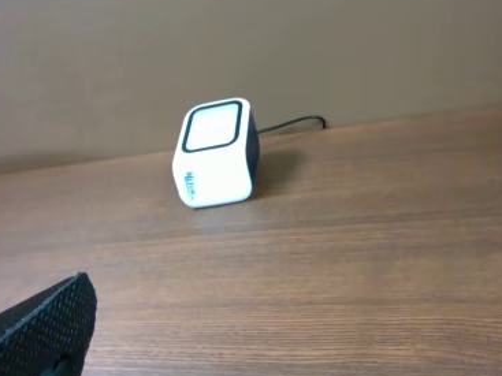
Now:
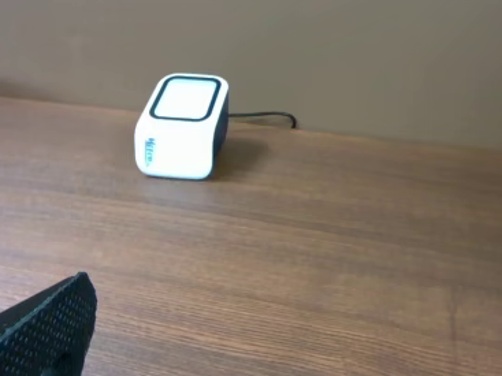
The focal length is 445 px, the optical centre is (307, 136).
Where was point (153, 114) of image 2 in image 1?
[186, 149]
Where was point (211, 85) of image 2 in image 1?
[233, 108]
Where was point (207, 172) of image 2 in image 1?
[248, 192]
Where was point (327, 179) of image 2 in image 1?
[366, 171]
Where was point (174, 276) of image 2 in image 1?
[236, 299]
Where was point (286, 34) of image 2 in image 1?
[293, 40]
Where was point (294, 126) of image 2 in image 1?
[324, 126]
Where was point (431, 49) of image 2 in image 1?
[439, 15]
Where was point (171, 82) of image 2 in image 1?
[196, 115]
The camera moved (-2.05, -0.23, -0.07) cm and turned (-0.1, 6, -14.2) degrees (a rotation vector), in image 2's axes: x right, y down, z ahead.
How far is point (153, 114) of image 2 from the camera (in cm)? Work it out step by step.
In image 1: (186, 149)
Lens distortion: small
Without the rotation = (186, 149) rotated by (0.1, -6, 14.2) degrees = (135, 112)
Shift in x = 135 − 153 = -18 px
Pixels from centre = 135 − 307 = -172 px
Depth = (focal length × move right − pixels from centre × move ahead) ÷ shift = (445 × (-2.05) − (-172) × (-0.07)) ÷ (-18) = (-912.25 − 12.04) ÷ (-18) = -924.29 ÷ (-18) = 51.3 cm
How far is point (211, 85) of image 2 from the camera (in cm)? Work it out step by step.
In image 1: (233, 108)
Lens distortion: small
Without the rotation = (233, 108) rotated by (0.1, -6, 14.2) degrees = (194, 83)
Shift in x = 194 − 211 = -17 px
Pixels from centre = 194 − 307 = -113 px
Depth = (focal length × move right − pixels from centre × move ahead) ÷ shift = (445 × (-2.05) − (-113) × (-0.07)) ÷ (-17) = (-912.25 − 7.91) ÷ (-17) = -920.16 ÷ (-17) = 54.1 cm
